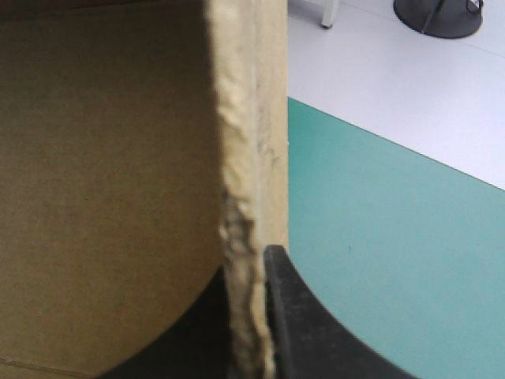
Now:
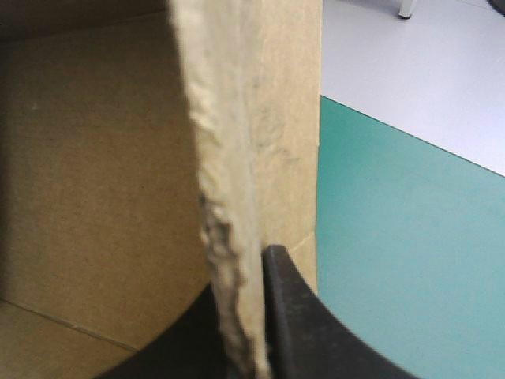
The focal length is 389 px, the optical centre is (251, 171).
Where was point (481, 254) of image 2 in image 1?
[333, 170]
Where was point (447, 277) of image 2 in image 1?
[309, 185]
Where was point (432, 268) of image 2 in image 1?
[300, 180]
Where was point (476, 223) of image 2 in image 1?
[332, 152]
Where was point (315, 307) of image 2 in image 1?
on the gripper
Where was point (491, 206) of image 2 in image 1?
[342, 141]
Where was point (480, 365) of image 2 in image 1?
[325, 233]
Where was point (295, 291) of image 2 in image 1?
on the gripper
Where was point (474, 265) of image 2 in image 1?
[327, 177]
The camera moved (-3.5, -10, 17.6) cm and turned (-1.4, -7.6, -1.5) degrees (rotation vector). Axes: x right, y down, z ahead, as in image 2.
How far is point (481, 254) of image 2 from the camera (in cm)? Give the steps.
In image 1: (333, 170)
Lens distortion: small
Without the rotation = (333, 170) rotated by (1.4, 7.6, 1.5) degrees = (389, 163)
Disparity in x = 389 − 481 = -92 px
Pixels from centre = 389 − 251 = 138 px
Depth = (focal length × move right − pixels from centre × move ahead) / disparity = (389 × (-3.5) − 138 × 17.6) / (-92) = (-1361.5 − 2428.8) / (-92) = -3790.3 / (-92) = 41.2 cm
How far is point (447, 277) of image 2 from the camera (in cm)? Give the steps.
In image 1: (309, 185)
Lens distortion: small
Without the rotation = (309, 185) rotated by (1.4, 7.6, 1.5) degrees = (363, 178)
Disparity in y = 178 − 277 = -99 px
Pixels from centre = 178 − 171 = 7 px
Depth = (focal length × move down − pixels from centre × move ahead) / disparity = (389 × (-10) − 7 × 17.6) / (-99) = (-3890 − 123.2) / (-99) = -4013.2 / (-99) = 40.5 cm
